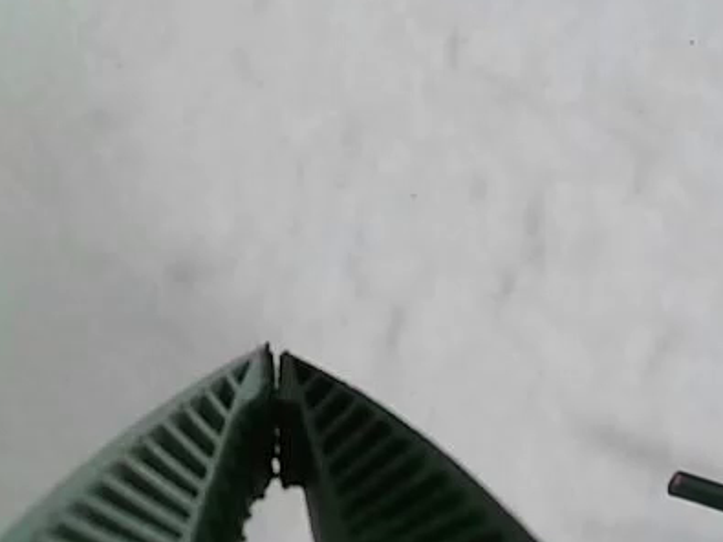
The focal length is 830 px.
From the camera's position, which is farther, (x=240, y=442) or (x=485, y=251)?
(x=485, y=251)

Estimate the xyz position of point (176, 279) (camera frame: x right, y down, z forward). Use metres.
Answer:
(-0.040, 0.002, 0.177)

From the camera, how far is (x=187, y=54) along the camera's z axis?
0.184m

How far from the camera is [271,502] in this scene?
0.168 m

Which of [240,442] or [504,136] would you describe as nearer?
[240,442]

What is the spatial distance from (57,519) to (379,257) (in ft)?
0.316

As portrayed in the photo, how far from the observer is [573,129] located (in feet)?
0.571

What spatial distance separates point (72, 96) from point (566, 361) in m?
0.122

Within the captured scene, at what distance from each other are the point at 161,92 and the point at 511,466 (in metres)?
0.108

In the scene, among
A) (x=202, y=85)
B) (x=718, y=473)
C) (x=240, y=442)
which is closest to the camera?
(x=240, y=442)

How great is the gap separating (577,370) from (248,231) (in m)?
0.072

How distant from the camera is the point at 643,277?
16.9 cm

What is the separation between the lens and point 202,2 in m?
0.186

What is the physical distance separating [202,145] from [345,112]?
32mm

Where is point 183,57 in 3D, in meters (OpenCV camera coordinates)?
(-0.040, -0.048, 0.184)

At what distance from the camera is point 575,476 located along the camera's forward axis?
16.5cm

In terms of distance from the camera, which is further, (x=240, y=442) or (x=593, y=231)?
(x=593, y=231)

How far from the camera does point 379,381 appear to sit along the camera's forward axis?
0.559ft

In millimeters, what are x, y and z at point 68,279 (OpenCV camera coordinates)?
(-64, 2, 179)

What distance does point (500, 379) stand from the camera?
16.8cm

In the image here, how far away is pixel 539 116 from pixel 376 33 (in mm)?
40

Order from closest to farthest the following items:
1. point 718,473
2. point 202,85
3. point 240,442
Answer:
point 240,442, point 718,473, point 202,85

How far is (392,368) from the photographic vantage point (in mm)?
171
